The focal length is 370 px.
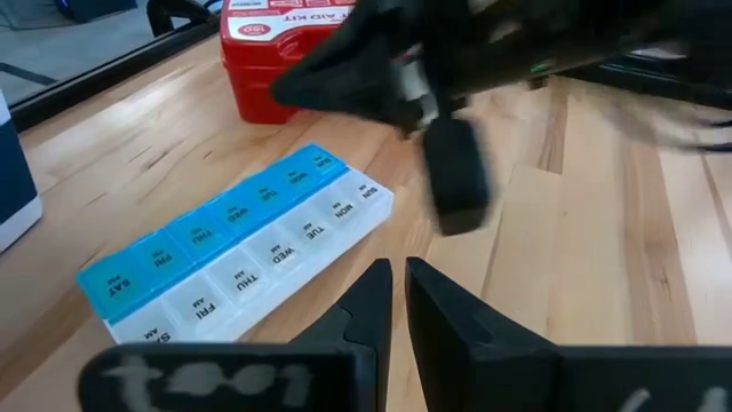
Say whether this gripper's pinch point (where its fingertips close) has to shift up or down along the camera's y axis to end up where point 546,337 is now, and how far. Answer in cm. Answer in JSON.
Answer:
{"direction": "down", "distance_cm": 6.3}

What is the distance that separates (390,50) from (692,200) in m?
0.334

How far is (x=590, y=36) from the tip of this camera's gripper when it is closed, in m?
0.123

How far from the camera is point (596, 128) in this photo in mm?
418

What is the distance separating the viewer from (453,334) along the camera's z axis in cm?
6.4

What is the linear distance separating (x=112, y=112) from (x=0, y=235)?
0.618 ft

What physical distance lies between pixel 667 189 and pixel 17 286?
21.01 inches

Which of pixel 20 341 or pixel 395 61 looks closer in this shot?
pixel 395 61

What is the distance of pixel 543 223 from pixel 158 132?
381 millimetres

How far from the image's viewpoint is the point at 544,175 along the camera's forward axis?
35.5cm

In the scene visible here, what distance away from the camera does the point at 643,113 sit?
0.449 metres

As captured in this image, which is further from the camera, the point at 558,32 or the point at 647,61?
the point at 647,61

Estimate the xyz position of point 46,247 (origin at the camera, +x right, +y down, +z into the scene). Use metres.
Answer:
(-0.238, 0.028, 0.270)

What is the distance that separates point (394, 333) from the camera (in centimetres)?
23.6

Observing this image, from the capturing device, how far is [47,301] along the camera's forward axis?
0.789 feet

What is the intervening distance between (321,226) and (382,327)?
0.187 metres

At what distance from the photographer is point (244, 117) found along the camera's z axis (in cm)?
39.2

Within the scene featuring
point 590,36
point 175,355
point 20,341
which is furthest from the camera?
point 20,341

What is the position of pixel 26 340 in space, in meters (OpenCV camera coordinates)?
(-0.207, 0.079, 0.223)

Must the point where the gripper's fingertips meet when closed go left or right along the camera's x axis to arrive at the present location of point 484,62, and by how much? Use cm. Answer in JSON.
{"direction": "right", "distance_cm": 4.3}

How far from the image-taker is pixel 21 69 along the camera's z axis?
2.119 metres

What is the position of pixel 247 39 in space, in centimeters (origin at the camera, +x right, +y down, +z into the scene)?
(-11.2, -15.8, 34.0)

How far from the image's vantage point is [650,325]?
9.70 inches

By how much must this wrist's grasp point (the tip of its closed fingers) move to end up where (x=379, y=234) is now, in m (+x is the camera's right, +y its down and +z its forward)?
(-0.002, 0.000, 0.184)

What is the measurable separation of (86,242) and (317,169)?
18.2 cm

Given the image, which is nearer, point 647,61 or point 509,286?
point 509,286

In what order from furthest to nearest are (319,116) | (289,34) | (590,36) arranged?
(319,116)
(289,34)
(590,36)
